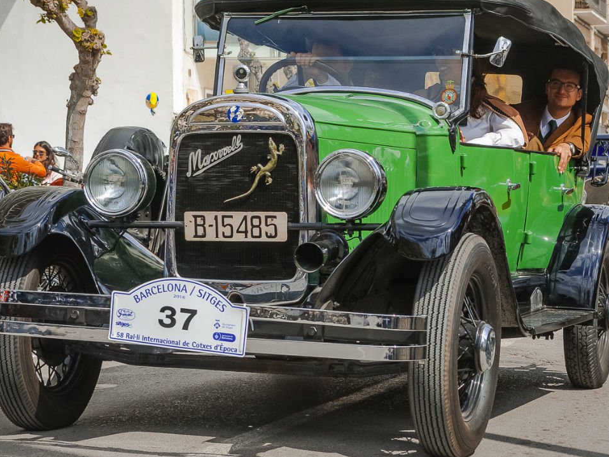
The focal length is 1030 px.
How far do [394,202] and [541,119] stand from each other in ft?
8.39

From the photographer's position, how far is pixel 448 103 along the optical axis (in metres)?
5.42

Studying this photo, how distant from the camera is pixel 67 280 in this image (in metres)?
5.02

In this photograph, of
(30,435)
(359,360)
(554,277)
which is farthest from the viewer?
(554,277)

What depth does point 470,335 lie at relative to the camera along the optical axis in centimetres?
448

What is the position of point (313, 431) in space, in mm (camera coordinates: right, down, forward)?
(42, 958, 4887)

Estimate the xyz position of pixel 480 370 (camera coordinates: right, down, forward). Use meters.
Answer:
(0.75, 0.61, 4.39)

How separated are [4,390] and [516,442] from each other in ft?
7.68

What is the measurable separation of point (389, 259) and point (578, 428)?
1.46 meters

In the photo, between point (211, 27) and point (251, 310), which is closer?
point (251, 310)

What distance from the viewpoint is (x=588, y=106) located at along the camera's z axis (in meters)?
7.23

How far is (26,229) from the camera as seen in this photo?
4609 millimetres

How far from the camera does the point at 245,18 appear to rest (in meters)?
6.00

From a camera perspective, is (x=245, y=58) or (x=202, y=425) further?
(x=245, y=58)

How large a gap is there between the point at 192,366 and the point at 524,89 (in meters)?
3.63

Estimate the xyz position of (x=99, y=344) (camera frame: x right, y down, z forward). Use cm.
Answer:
(-90, 51, 455)

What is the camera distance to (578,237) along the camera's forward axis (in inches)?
244

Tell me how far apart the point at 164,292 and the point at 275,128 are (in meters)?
0.89

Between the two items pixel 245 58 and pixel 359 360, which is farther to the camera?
pixel 245 58

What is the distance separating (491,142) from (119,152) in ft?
7.24

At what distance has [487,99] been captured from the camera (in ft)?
19.6

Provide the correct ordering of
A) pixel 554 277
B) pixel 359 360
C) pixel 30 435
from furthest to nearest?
pixel 554 277
pixel 30 435
pixel 359 360

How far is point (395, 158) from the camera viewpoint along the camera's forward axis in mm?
4905
